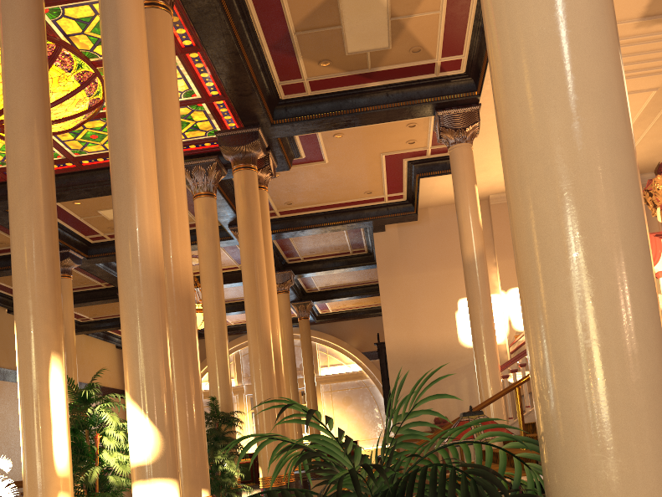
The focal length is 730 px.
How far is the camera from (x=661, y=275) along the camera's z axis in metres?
6.08

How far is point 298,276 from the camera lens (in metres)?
19.7

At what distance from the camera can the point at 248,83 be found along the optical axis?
9698mm

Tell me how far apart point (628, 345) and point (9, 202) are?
5242 millimetres

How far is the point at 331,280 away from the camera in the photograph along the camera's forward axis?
72.2 feet

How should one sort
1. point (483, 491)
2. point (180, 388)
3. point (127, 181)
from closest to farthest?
point (483, 491) → point (127, 181) → point (180, 388)

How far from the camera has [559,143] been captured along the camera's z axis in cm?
189

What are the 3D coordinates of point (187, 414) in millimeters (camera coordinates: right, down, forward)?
(-1204, 1402, 6069)

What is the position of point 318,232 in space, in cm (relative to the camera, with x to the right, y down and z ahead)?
(-28, -33, 1610)

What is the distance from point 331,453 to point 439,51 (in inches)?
343

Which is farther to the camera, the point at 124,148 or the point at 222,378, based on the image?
the point at 222,378

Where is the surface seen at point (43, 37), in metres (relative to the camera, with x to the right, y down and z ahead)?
(-2.34, -1.67, 6.30)

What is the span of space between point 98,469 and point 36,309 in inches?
58.1

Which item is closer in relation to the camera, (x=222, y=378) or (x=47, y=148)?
(x=47, y=148)

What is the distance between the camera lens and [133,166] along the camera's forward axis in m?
5.77

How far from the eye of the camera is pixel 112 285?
19728mm

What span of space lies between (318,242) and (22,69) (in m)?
12.1

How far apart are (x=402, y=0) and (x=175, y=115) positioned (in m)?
3.42

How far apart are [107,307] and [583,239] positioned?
71.1 ft

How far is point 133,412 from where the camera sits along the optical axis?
5.29 metres

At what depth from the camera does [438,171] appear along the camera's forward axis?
13583 mm

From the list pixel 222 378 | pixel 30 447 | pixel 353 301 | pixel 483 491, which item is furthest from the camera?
pixel 353 301

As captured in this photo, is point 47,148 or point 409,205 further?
point 409,205
